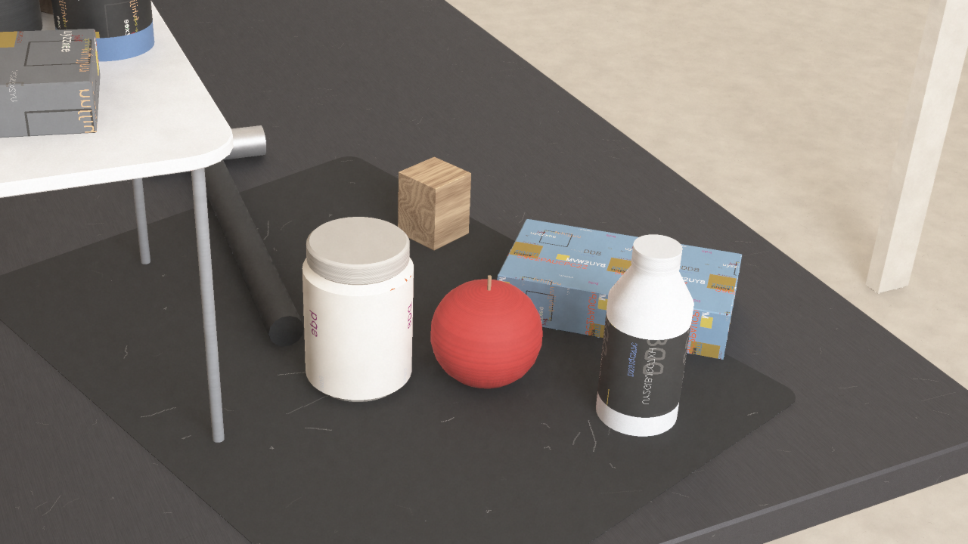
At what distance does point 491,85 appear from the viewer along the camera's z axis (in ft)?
4.339

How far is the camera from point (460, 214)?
1032mm

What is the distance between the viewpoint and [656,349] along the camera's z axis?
795 mm

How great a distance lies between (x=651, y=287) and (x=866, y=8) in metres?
3.112

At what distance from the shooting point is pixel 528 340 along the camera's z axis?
0.837 metres

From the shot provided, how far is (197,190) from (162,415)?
183mm

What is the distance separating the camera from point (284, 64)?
134.7 cm

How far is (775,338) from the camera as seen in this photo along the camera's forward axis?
938 mm

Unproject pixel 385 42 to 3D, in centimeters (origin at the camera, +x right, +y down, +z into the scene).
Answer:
(-10.8, -25.2, 141.4)

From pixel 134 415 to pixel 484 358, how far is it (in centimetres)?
22.7

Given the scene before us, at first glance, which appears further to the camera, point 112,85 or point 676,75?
point 676,75

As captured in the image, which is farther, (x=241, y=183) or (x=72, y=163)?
(x=241, y=183)

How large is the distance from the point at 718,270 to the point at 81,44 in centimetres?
47.0

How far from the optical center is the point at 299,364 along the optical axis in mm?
882

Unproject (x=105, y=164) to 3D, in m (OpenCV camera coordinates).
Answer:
(-0.195, -0.056, 0.665)

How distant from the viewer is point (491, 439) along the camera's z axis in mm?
821

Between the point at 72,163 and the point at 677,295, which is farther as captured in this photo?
the point at 677,295

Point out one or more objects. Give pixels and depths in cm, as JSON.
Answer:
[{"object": "jar", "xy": [358, 308], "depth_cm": 80.4}, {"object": "block", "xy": [434, 202], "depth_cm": 100.3}]
